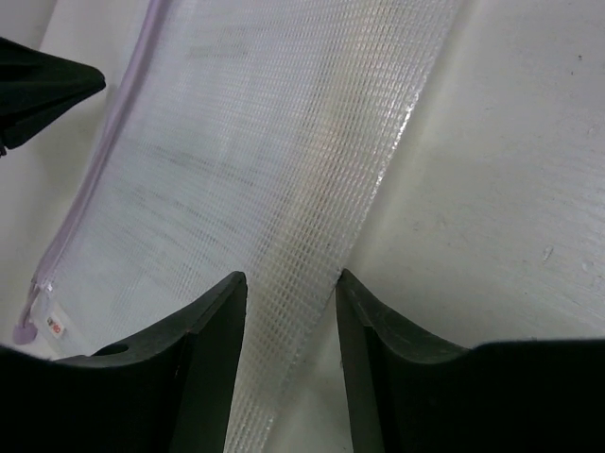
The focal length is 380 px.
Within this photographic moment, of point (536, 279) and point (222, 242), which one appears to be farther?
point (222, 242)

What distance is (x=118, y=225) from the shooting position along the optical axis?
0.262m

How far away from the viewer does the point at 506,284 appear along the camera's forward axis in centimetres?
11.9

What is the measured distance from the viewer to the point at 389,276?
0.465 ft

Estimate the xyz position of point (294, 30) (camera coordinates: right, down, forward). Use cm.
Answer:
(-0.5, -10.5, 19.6)

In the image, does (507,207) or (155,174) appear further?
(155,174)

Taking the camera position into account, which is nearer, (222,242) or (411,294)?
(411,294)

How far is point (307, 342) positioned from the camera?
0.157m

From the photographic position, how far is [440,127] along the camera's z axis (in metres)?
0.141

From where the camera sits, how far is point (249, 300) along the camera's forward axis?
18.0cm

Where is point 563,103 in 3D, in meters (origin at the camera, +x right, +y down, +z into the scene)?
(0.083, -0.040, 0.118)

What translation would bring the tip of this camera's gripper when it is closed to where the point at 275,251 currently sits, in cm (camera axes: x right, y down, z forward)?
(-0.8, -0.9, 2.7)

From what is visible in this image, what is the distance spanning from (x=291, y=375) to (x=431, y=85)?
5.18 inches

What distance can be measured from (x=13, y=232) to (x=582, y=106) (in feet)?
1.565

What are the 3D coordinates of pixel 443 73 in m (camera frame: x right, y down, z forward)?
(0.054, -0.061, 0.144)

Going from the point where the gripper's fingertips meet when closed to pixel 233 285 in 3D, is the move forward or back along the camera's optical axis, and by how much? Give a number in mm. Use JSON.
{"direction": "back", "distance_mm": 26}

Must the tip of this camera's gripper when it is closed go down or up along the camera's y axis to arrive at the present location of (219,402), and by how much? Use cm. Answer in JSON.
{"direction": "down", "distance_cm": 2.6}

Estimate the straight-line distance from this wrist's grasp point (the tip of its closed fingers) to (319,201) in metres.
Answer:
0.038

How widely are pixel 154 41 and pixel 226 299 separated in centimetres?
25.7

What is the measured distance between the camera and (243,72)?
0.214 meters

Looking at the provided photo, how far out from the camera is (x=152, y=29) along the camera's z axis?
290 millimetres

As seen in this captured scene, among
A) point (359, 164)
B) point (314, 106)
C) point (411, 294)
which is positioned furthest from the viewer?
point (314, 106)

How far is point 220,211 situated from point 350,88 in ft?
0.302

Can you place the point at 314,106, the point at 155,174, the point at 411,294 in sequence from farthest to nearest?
the point at 155,174 → the point at 314,106 → the point at 411,294

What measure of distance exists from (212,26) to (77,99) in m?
0.115

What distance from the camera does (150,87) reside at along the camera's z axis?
0.274 m

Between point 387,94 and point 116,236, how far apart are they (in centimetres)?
20.6
